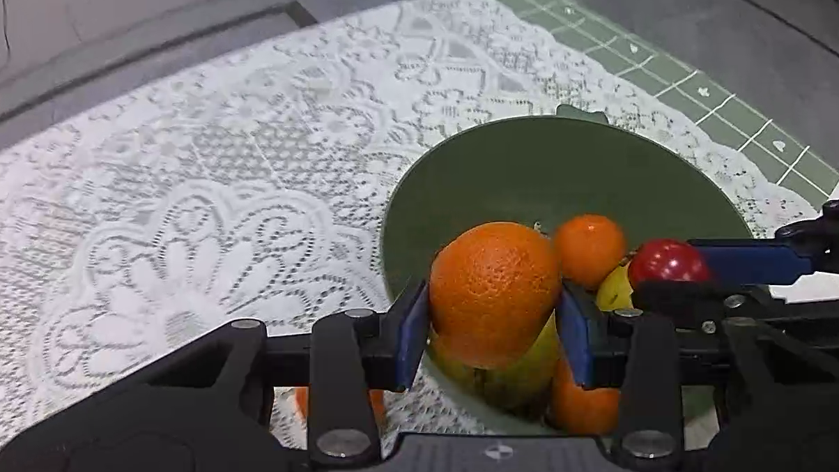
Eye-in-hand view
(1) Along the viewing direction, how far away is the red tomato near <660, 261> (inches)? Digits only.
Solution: 7.4
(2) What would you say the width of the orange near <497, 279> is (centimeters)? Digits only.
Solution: 3.5
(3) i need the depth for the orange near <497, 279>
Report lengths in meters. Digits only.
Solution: 0.133
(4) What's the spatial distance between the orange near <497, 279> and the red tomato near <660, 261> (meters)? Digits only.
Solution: 0.082
